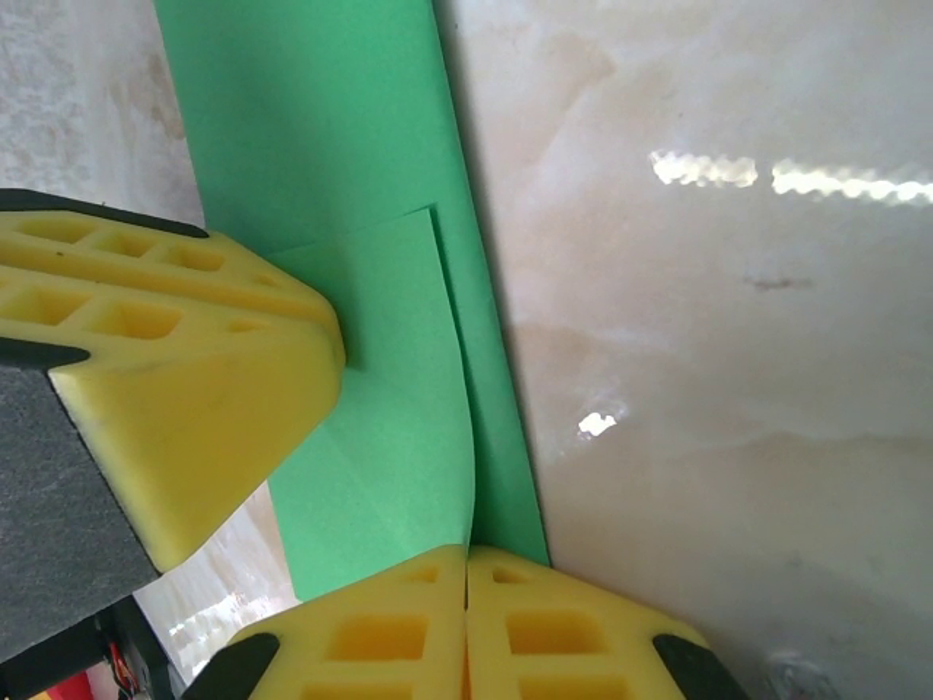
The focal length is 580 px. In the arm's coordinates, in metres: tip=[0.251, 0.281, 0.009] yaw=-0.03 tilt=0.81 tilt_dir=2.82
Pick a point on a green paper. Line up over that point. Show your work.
Green paper: pixel (373, 492)
Where the gripper would land: (473, 571)
Gap right in the picture ~ -0.022 m
Gap up in the picture ~ 0.007 m
Picture right, in the arm's axes = (cos(yaw), sin(yaw)) = (cos(-0.03), sin(-0.03)) = (1.000, -0.030)
Picture up, in the arm's axes = (-sin(yaw), cos(yaw)) = (0.030, 1.000)
Move = gap right * picture right + gap up * picture up = -0.022 * (1.000, -0.030) + 0.007 * (0.030, 1.000) = (-0.022, 0.008) m
Target = tip + move = (0.251, 0.281) + (-0.022, 0.008) = (0.229, 0.289) m
Length of the move = sqrt((-0.022)**2 + 0.008**2) = 0.023 m
Already lined up (within 0.02 m)? 0.023 >= 0.02, so no
